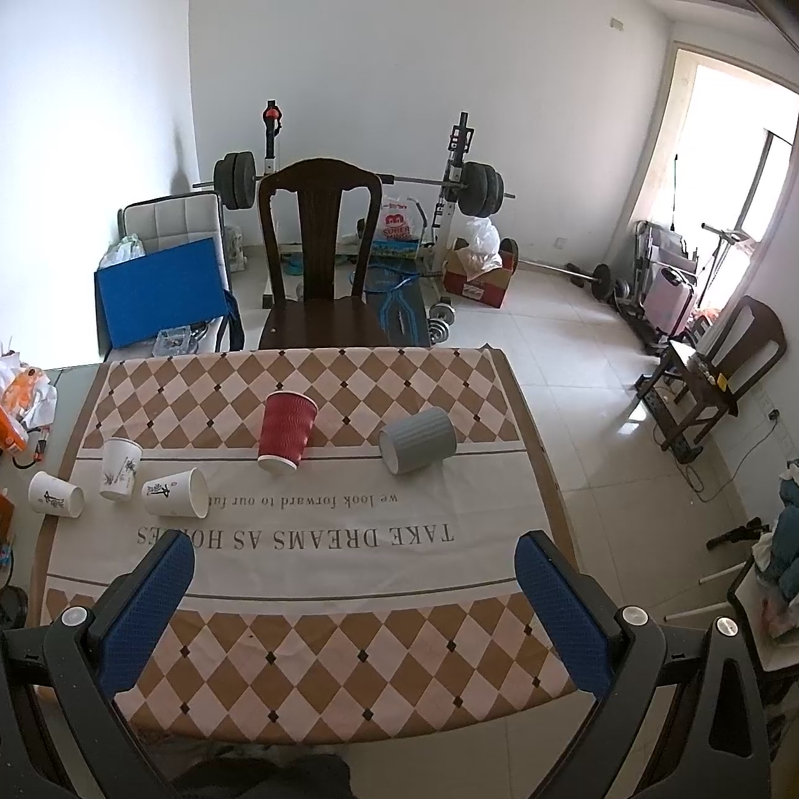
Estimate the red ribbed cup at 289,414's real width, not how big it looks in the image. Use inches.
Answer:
2.9in
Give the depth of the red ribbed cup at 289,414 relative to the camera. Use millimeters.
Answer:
579mm
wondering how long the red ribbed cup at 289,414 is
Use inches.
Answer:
4.9in
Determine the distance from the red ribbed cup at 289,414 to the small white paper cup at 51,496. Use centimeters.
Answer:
42.8cm
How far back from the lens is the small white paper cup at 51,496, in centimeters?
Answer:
47.2cm
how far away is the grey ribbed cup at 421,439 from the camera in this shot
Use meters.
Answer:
0.561m
